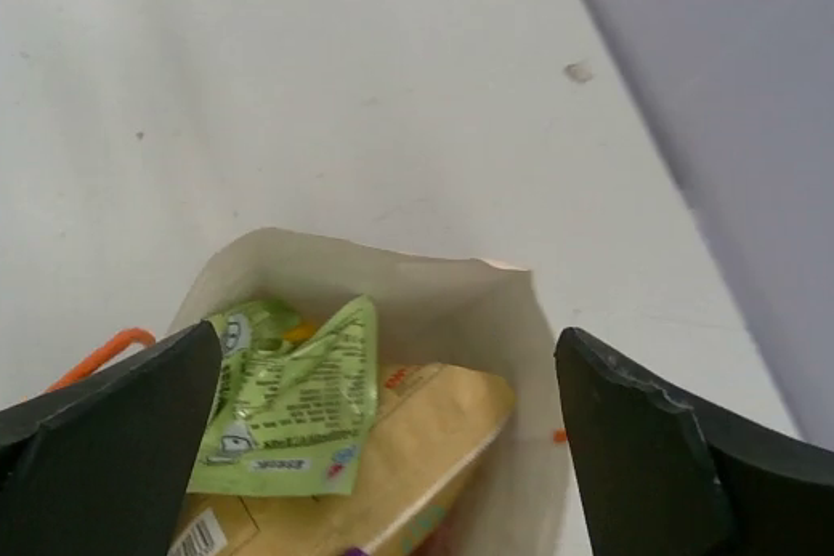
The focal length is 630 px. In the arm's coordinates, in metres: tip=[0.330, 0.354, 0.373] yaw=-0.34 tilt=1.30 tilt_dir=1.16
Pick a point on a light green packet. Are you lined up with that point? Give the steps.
Light green packet: at (292, 414)
Spot straight below the gripper: (325, 423)
Gap right in the picture ≈ -0.014 m
Gap up in the picture ≈ 0.003 m
Picture right, in the arm's axes = (cos(yaw), sin(yaw)) = (cos(-0.34), sin(-0.34)) = (0.943, -0.333)
Picture up, in the arm's axes = (-sin(yaw), cos(yaw)) = (0.333, 0.943)
Move = gap right × picture right + gap up × picture up = -0.014 × (0.943, -0.333) + 0.003 × (0.333, 0.943) = (-0.012, 0.007) m
Target = tip + move = (0.330, 0.354) + (-0.012, 0.007) = (0.318, 0.361) m
Distance to move = √((-0.012)² + 0.007²) = 0.014 m
Lined up (within 0.02 m)? 0.014 < 0.02, so yes
